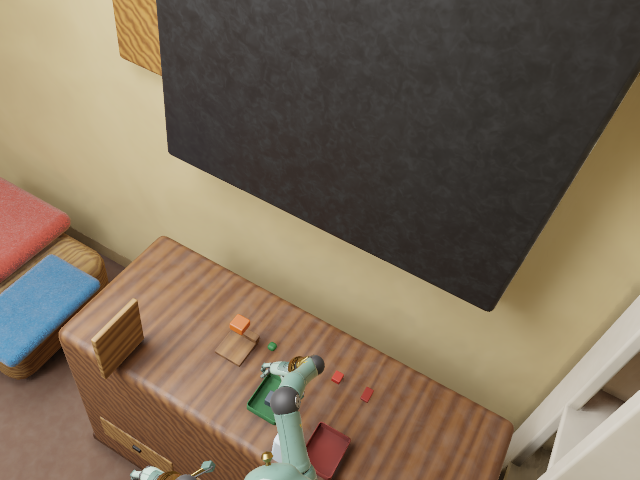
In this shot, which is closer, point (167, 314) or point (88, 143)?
point (167, 314)

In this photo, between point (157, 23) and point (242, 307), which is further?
point (242, 307)

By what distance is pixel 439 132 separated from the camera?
1473 mm

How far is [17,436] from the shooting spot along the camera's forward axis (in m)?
2.49

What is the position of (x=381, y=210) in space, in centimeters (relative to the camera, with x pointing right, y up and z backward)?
(18.4, 8.8, -174.0)

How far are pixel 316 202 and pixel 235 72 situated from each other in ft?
1.53

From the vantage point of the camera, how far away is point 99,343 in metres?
1.67

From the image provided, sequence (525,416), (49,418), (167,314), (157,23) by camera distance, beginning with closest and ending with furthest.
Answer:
(157,23)
(167,314)
(525,416)
(49,418)

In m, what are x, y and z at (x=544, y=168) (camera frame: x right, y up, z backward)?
(0.536, 0.171, -1.393)

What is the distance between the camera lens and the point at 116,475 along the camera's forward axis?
7.998 feet

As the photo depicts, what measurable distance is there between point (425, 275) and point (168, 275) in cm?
92.3

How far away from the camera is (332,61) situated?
1.50 meters

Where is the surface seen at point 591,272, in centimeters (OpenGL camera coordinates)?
(79.6, -9.5, -170.9)

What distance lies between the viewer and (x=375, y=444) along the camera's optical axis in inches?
70.44

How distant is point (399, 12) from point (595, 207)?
0.75m

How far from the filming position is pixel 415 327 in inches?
89.25

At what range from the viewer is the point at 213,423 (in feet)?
5.80

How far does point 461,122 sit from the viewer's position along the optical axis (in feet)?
4.67

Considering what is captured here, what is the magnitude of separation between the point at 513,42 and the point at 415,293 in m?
1.09

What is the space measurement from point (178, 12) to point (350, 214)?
0.77 meters

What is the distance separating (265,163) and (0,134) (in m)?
1.79

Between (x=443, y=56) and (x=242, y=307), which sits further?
(x=242, y=307)

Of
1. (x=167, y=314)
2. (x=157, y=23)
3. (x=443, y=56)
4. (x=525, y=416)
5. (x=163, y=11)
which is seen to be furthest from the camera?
(x=525, y=416)
